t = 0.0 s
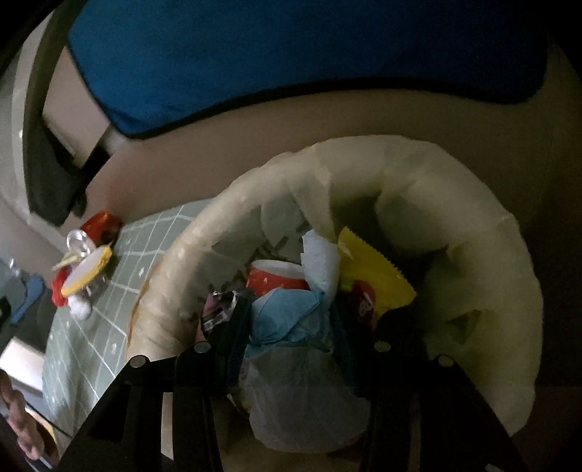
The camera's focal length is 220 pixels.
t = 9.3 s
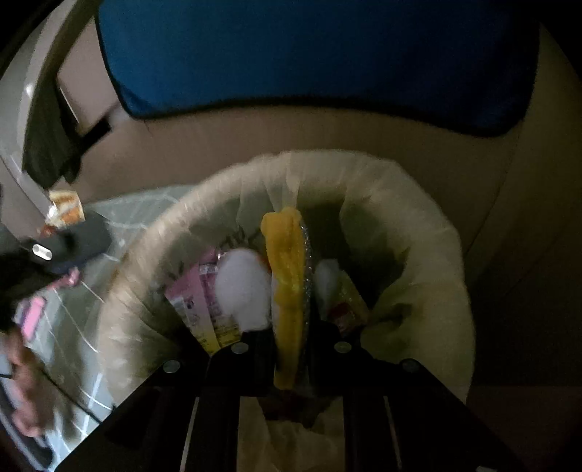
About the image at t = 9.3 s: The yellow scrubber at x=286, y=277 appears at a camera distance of 85 mm.
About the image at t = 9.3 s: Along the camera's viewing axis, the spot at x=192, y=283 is 137 mm out.
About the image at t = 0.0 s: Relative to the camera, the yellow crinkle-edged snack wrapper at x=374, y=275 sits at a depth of 120 mm.
